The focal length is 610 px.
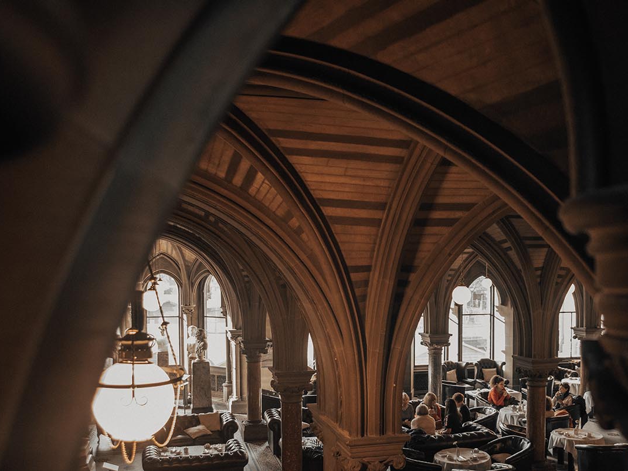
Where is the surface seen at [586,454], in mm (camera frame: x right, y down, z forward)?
(4089, 3279, 8964)

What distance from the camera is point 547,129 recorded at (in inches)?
120

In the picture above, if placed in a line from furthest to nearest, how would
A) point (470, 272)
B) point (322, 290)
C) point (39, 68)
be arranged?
1. point (470, 272)
2. point (322, 290)
3. point (39, 68)

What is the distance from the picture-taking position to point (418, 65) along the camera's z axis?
3.47 meters

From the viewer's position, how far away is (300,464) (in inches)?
360

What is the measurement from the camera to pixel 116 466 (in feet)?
33.8

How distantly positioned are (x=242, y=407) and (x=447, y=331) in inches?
241

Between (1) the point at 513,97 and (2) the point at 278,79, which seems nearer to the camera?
(1) the point at 513,97

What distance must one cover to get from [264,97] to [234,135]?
18.8 inches

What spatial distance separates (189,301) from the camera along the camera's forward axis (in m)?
19.5

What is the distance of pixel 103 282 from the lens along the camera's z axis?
1.49 feet

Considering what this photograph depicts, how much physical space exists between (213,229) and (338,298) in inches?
211

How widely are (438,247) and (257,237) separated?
6.39 ft

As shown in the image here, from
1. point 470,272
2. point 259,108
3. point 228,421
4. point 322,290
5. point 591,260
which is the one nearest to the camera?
point 591,260

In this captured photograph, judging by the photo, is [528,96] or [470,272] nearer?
[528,96]

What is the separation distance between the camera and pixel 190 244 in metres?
13.2

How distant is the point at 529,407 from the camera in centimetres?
1057

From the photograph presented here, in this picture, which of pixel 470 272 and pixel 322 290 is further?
pixel 470 272

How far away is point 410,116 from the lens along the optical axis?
3.55 m

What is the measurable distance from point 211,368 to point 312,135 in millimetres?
15824

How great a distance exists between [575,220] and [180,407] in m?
17.3

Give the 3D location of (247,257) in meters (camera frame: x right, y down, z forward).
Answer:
(-1.14, 0.38, 10.48)

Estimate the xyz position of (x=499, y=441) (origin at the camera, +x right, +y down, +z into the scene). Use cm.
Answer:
(315, 351, 1020)
